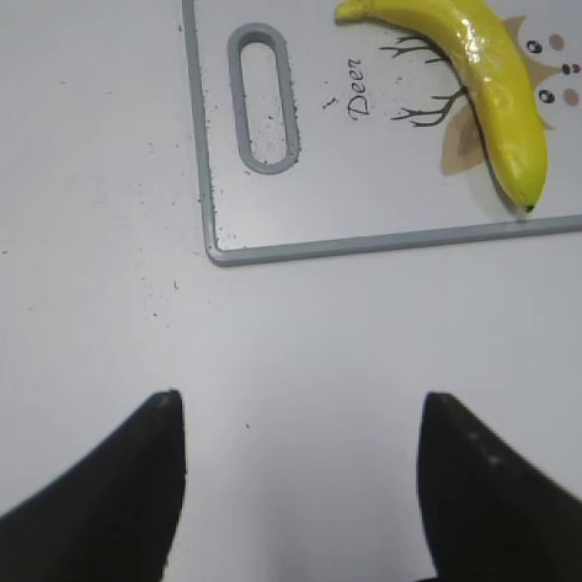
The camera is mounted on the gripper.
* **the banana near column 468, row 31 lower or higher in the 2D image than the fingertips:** higher
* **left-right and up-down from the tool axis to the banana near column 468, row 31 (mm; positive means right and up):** 107, 84
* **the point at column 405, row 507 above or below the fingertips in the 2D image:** below
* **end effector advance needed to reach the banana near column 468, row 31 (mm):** 313
